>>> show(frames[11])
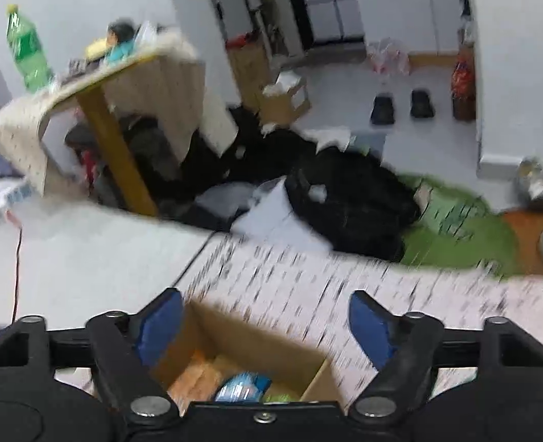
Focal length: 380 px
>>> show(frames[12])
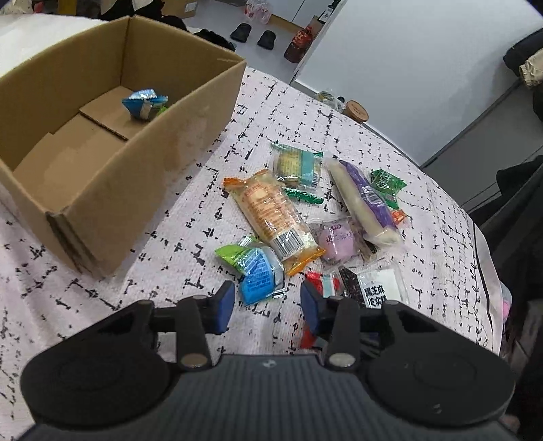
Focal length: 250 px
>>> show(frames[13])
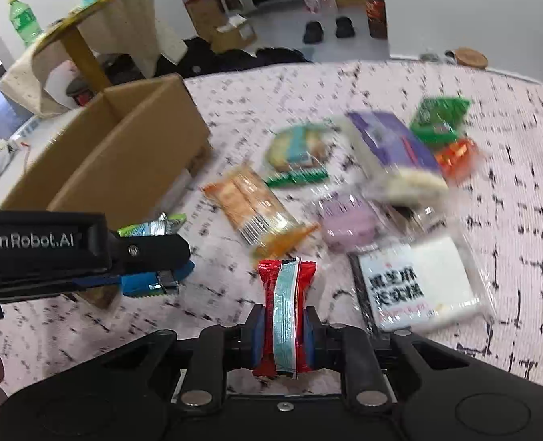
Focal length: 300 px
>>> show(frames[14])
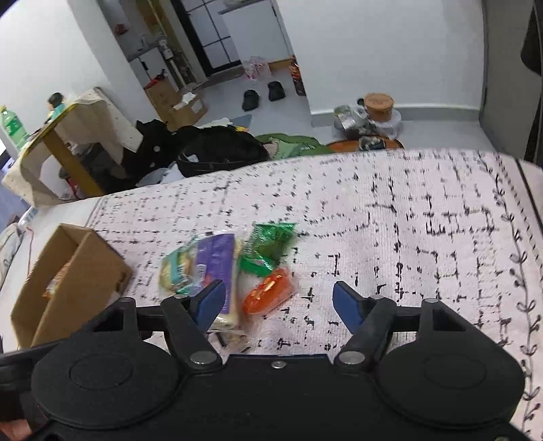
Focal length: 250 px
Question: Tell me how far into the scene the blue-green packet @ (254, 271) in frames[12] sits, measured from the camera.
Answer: 18.3 centimeters

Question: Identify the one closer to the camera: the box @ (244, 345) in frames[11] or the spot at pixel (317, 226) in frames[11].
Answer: The box @ (244, 345) in frames[11]

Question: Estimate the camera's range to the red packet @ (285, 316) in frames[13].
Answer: 11.8 centimeters

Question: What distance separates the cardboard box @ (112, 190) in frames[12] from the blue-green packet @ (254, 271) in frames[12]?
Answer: 11.4 centimeters

